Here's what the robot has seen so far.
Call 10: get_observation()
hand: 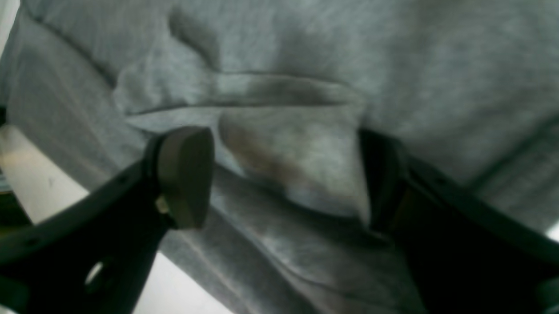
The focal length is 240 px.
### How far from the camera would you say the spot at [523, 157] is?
0.075 m.

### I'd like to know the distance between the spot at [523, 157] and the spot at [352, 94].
0.059 m.

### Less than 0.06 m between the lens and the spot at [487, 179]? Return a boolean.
False

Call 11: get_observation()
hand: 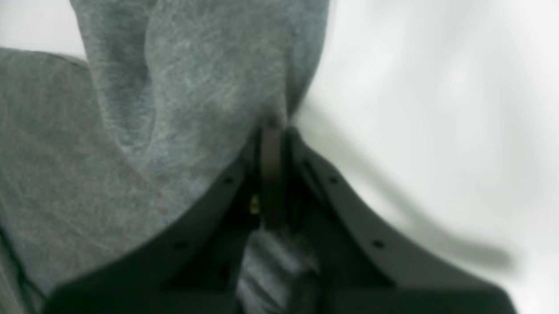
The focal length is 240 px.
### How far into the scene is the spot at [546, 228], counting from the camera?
0.078 m.

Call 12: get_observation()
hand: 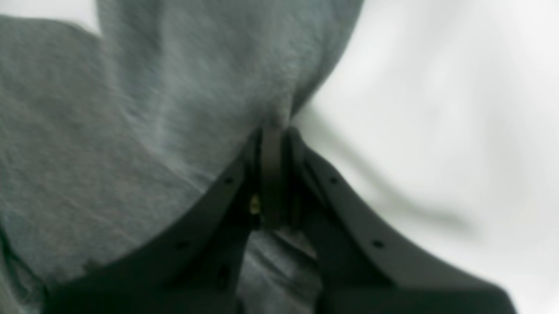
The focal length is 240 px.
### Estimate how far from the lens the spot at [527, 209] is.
0.094 m.

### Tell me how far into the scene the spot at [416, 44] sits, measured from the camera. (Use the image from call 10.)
0.088 m.

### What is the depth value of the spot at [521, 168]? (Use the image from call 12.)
0.095 m.

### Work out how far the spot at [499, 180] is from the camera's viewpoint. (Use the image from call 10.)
0.078 m.

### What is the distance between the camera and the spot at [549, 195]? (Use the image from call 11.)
0.078 m.

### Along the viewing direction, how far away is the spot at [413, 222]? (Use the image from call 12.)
0.107 m.

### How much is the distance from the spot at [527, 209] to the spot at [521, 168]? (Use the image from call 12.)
0.017 m.

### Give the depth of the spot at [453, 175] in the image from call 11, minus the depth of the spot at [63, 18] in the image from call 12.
-0.089 m.

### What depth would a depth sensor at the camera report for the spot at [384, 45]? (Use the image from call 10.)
0.094 m.

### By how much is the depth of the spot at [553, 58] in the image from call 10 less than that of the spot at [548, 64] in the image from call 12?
0.022 m.

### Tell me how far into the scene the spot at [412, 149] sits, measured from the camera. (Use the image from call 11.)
0.094 m.

